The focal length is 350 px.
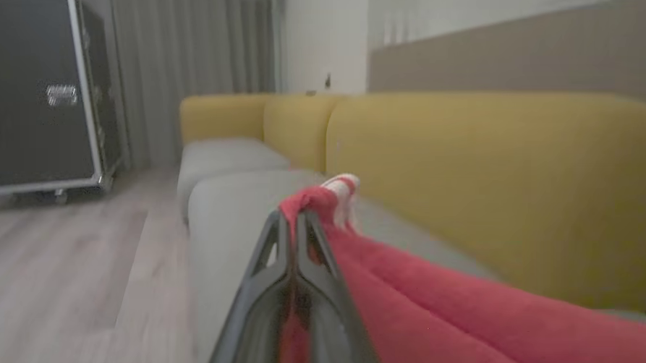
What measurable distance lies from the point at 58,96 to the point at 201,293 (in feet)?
6.41

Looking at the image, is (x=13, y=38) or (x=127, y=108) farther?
(x=127, y=108)

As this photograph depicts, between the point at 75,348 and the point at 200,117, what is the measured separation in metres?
1.90

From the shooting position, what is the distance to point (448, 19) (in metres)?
1.63

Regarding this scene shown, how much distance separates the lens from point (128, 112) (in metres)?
3.08

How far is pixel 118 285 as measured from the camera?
4.032 feet

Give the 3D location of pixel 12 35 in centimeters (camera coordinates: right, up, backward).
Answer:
(-172.0, 82.1, -178.3)

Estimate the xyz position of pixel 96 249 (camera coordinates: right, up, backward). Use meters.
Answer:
(-1.033, -0.308, -1.507)

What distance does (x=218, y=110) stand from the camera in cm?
256.2

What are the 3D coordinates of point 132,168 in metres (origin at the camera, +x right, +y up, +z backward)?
(-1.783, 0.128, -3.152)

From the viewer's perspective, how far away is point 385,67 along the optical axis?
1.69m

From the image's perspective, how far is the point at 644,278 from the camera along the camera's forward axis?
710mm

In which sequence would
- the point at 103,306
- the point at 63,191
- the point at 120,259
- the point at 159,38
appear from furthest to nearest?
the point at 159,38 > the point at 63,191 > the point at 120,259 > the point at 103,306

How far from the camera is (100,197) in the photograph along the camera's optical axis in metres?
2.26

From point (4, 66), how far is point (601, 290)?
8.839 feet

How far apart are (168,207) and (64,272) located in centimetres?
80.4

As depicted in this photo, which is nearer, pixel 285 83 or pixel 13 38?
pixel 13 38

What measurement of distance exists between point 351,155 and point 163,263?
0.89 meters

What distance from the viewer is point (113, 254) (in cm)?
146.9

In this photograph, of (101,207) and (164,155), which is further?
(164,155)

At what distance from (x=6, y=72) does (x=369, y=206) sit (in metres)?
2.17

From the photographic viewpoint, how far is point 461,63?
1256 mm

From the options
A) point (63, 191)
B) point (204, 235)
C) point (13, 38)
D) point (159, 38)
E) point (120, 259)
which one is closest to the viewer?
point (204, 235)
